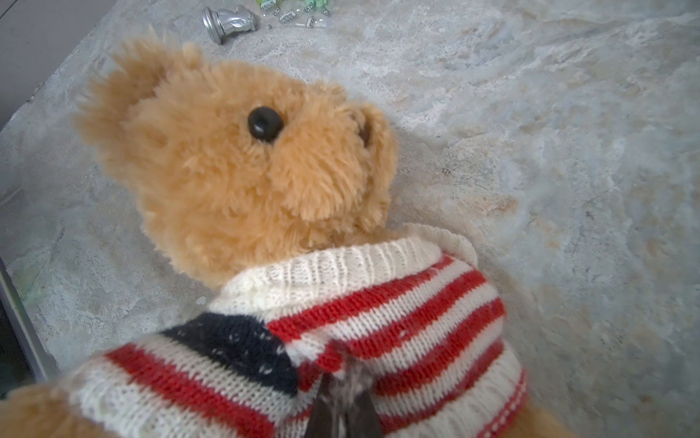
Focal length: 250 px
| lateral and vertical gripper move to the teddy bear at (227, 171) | left: 1.6 in, up: 2.6 in |
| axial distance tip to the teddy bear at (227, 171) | 1.2 in |
